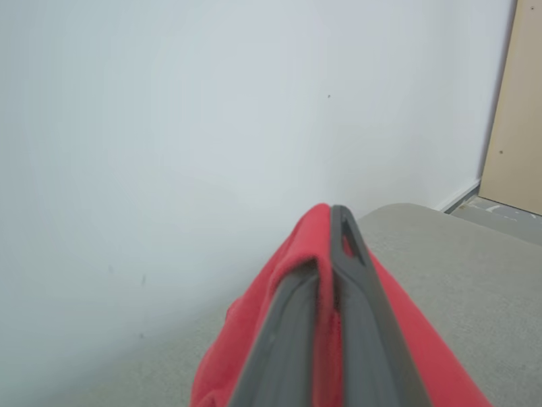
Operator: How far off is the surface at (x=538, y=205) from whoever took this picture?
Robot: Close to 111.7 cm.
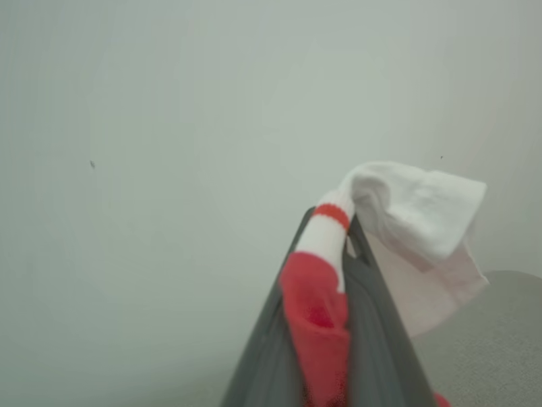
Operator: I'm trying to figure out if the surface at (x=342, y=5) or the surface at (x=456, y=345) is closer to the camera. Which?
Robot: The surface at (x=456, y=345) is nearer.
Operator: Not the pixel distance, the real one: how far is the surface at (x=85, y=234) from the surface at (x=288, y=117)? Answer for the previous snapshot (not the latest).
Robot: I get 35.5 cm.
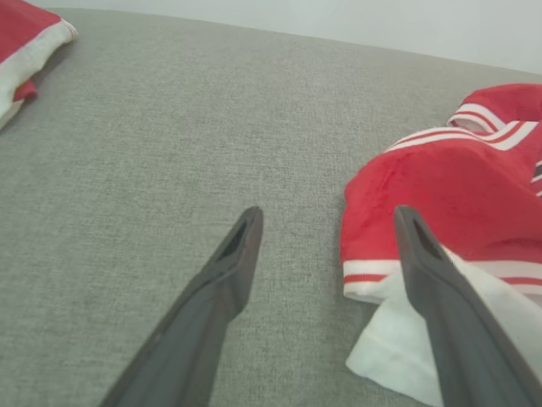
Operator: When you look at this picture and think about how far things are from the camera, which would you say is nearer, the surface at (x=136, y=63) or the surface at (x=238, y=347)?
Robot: the surface at (x=238, y=347)
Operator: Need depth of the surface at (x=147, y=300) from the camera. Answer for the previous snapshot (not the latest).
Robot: 49.6 cm.
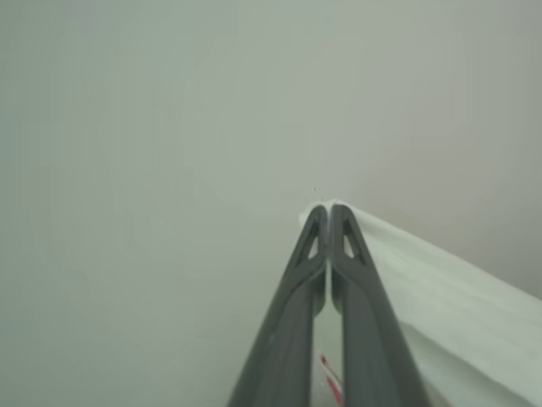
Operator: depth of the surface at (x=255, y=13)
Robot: Looks like 37.3 cm.
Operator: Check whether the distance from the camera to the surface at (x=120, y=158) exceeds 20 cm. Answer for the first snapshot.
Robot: yep
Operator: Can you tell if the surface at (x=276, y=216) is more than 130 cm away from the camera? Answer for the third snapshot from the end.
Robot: nope
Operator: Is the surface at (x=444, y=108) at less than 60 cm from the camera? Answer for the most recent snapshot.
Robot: yep
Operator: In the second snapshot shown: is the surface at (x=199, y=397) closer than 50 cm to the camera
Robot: yep
